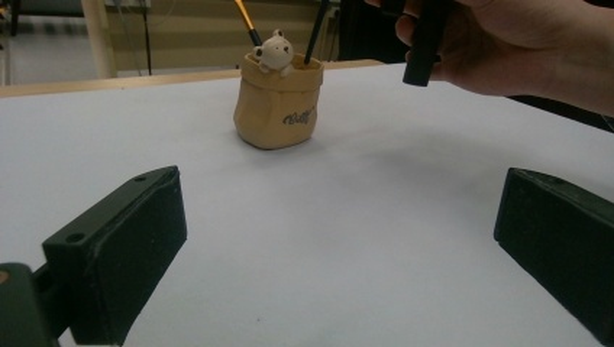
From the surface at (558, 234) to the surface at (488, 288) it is 15 centimeters.
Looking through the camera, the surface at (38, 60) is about 232 centimeters away.
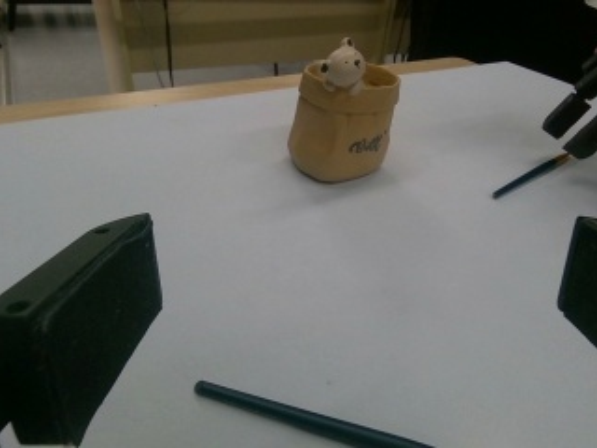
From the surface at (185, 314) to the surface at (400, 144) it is 27 centimeters.
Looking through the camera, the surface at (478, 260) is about 27 centimeters away.
